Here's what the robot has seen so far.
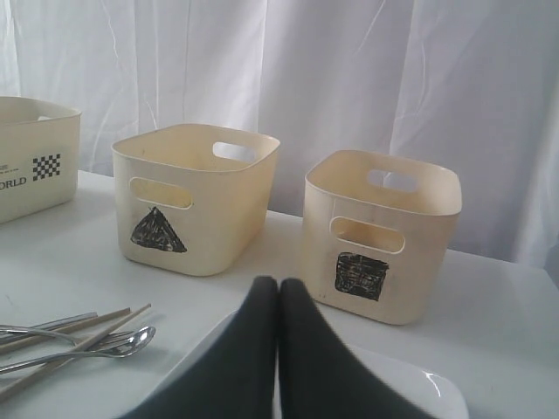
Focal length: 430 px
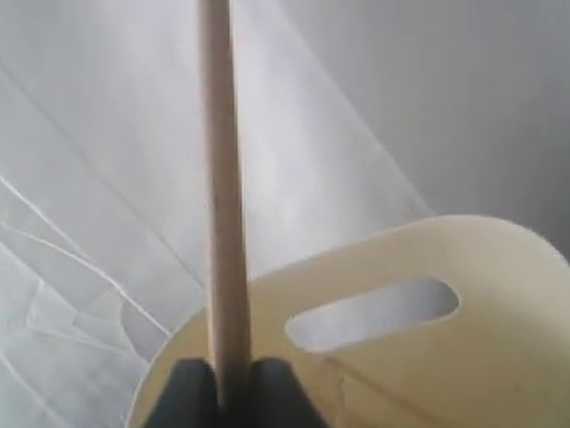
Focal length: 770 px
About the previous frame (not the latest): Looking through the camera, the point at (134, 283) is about 532 mm away.
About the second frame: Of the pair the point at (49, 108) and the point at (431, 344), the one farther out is the point at (49, 108).
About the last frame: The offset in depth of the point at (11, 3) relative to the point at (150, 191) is -82 mm.
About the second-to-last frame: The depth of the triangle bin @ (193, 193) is 492 mm.
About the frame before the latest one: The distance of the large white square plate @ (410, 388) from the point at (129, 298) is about 318 mm.
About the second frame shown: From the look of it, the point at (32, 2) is 362 mm from the camera.
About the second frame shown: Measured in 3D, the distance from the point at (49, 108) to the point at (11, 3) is 63 mm.
